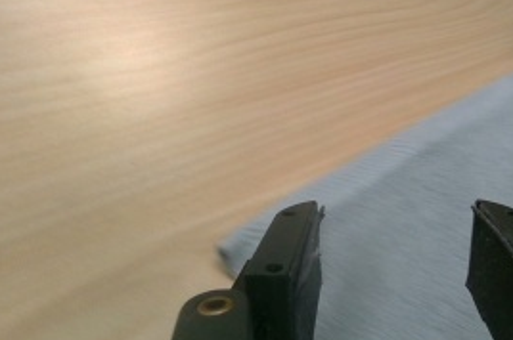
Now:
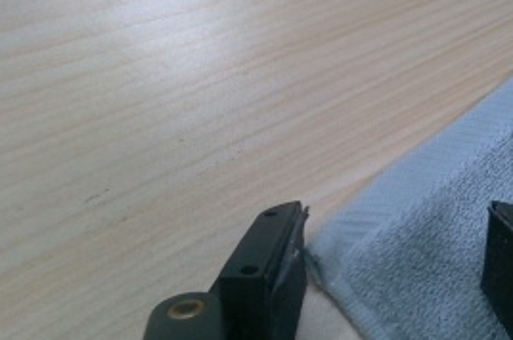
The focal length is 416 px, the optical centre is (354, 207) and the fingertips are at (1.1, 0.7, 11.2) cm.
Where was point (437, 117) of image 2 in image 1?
[331, 160]
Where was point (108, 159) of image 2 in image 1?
[76, 173]
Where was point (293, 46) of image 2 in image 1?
[227, 102]
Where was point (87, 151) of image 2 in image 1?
[60, 166]
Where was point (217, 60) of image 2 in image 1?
[168, 107]
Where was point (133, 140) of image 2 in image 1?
[96, 161]
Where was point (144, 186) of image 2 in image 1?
[104, 194]
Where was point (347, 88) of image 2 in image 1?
[266, 135]
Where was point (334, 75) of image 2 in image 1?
[257, 125]
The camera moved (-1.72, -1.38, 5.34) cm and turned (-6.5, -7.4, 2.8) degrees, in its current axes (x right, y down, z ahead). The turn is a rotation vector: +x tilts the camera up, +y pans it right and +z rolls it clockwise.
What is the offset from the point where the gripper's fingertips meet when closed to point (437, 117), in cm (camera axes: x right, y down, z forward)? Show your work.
Same point in image 1: (331, 160)
Lens distortion: small
With the camera's turn undone = (331, 160) rotated by (6.5, 7.4, -2.8) degrees = (381, 111)
Parallax in x = 381 - 437 = -56 px
Pixels from centre = 381 - 354 = 27 px
Depth = (focal length * move right - pixels from centre * move ahead) / parallax = (416 * (-1.72) - 27 * 5.34) / (-56) = (-715.52 - 144.18) / (-56) = -859.7 / (-56) = 15.4 cm
Right of the camera = (x - centre x) * depth / focal length = (437 - 354) * 15.4 / 416 = 3.1 cm
Down from the camera = (y - centre y) * depth / focal length = (117 - 207) * 15.4 / 416 = -3.3 cm
Offset = (right, down, depth) - fingertips = (3.1, -3.3, 15.4) - (1.1, 0.7, 11.2) = (2.0, -4.0, 4.2) cm
Would closing now pinch that exact spot? no
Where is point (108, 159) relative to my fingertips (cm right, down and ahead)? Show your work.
Same point in image 1: (76, 173)
Lens distortion: small
With the camera's turn undone = (76, 173) rotated by (6.5, 7.4, -2.8) degrees = (143, 141)
Parallax in x = 143 - 108 = 35 px
Pixels from centre = 143 - 354 = -211 px
Depth = (focal length * move right - pixels from centre * move ahead) / parallax = (416 * (-1.72) - (-211) * 5.34) / 35 = (-715.52 - (-1126.74)) / 35 = 411.22 / 35 = 11.7 cm
Right of the camera = (x - centre x) * depth / focal length = (108 - 354) * 11.7 / 416 = -6.9 cm
Down from the camera = (y - centre y) * depth / focal length = (159 - 207) * 11.7 / 416 = -1.3 cm
Offset = (right, down, depth) - fingertips = (-6.9, -1.3, 11.7) - (1.1, 0.7, 11.2) = (-8.0, -2.0, 0.5) cm
Would closing now pinch that exact spot? no
